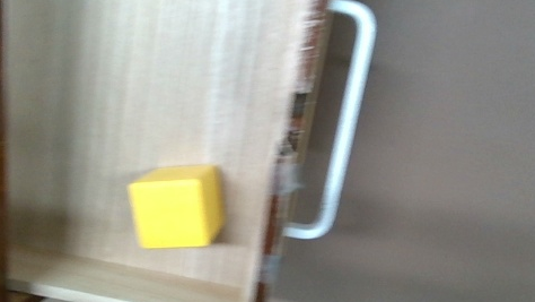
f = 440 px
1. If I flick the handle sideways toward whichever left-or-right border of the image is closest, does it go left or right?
Right
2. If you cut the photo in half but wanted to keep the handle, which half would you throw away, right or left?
Left
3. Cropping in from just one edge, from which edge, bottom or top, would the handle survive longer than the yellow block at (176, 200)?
Bottom
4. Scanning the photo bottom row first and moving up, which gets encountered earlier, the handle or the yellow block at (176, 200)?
The yellow block
